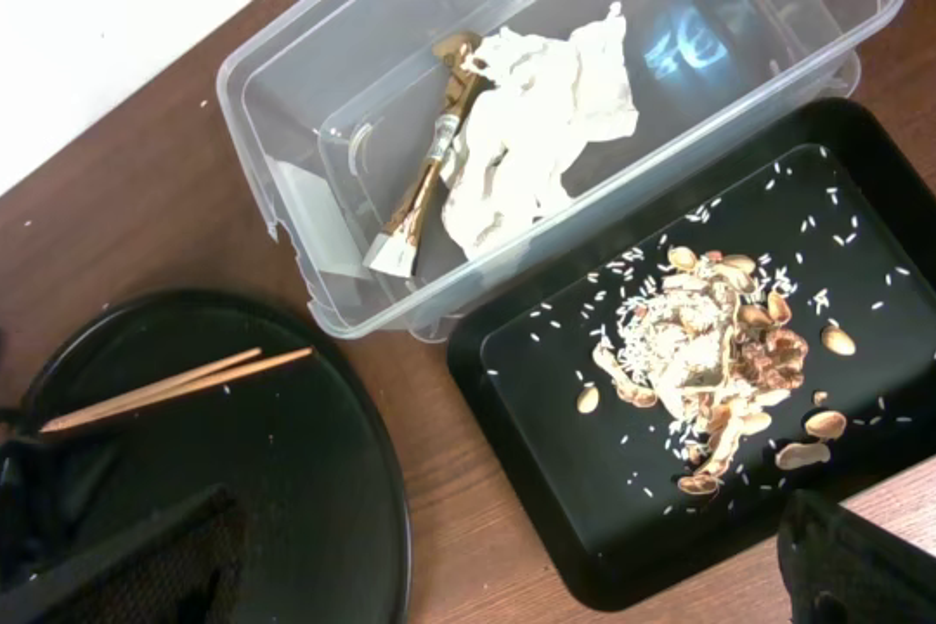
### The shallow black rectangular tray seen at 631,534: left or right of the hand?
right

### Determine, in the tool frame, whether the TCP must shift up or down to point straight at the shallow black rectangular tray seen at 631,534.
down

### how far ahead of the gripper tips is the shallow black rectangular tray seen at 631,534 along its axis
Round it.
approximately 18 centimeters

